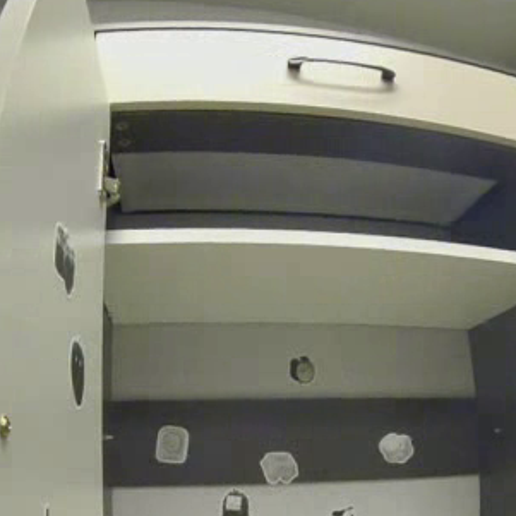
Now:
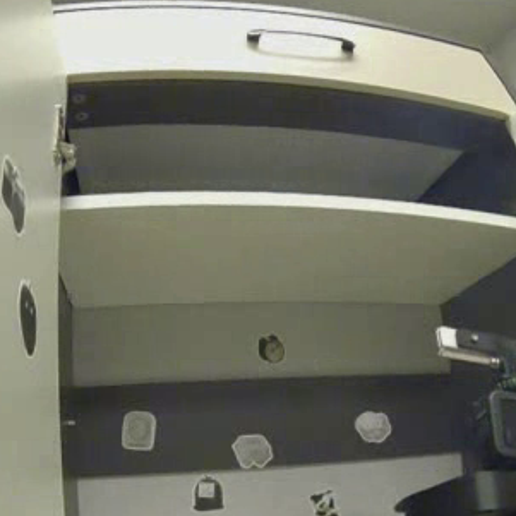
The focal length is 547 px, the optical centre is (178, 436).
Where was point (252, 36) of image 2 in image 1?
[293, 65]
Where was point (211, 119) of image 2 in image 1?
[252, 146]
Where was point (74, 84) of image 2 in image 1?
[117, 113]
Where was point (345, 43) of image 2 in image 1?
[385, 72]
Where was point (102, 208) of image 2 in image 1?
[144, 242]
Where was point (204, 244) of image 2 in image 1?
[242, 275]
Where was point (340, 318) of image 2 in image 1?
[370, 341]
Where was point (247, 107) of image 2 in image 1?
[287, 137]
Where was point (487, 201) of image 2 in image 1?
out of view
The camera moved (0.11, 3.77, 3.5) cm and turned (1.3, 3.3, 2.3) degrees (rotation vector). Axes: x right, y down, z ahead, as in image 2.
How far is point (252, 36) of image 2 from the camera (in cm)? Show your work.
Same point in image 1: (293, 65)
Lens distortion: too large to triangulate
Estimated depth: about 44.5 cm
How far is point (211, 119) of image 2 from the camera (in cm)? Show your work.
Same point in image 1: (252, 146)
Lens distortion: too large to triangulate
Estimated depth: about 51.6 cm
